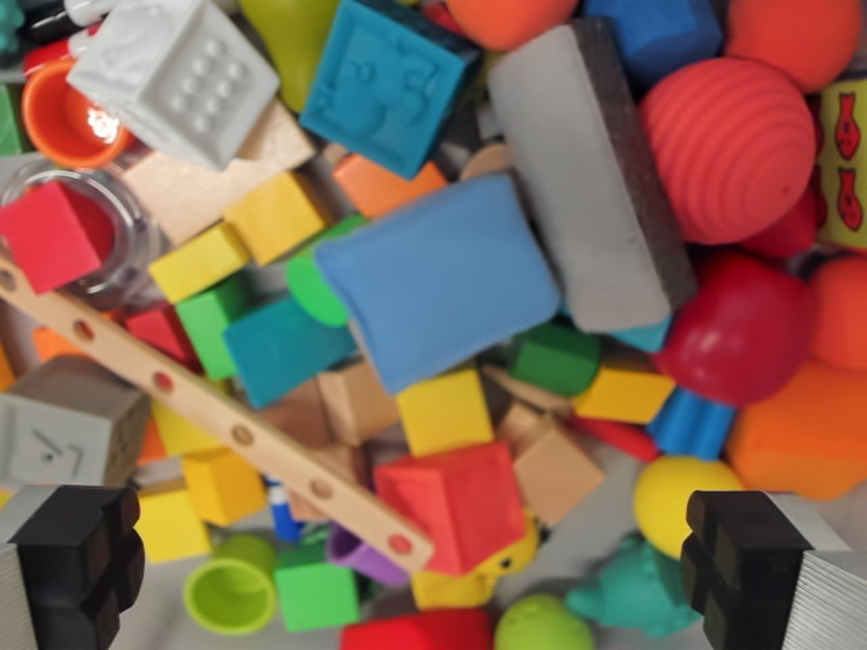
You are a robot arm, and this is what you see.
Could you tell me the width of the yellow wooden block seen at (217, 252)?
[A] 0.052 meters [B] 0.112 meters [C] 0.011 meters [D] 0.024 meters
[D]
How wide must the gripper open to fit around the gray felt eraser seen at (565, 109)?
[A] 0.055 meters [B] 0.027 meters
[A]
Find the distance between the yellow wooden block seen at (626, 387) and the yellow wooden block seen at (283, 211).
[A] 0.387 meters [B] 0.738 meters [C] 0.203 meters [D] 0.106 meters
[C]
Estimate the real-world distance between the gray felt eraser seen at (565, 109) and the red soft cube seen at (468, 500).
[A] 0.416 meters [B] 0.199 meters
[B]
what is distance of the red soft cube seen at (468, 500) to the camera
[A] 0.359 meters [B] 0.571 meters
[A]
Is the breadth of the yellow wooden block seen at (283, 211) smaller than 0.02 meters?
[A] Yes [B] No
[B]
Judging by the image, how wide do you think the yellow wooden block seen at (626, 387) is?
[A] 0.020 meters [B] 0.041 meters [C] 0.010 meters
[B]
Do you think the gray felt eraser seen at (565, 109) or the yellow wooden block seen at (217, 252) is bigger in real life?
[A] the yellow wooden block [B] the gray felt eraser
[B]
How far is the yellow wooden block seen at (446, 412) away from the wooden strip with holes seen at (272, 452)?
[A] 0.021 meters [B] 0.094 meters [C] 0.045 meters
[B]
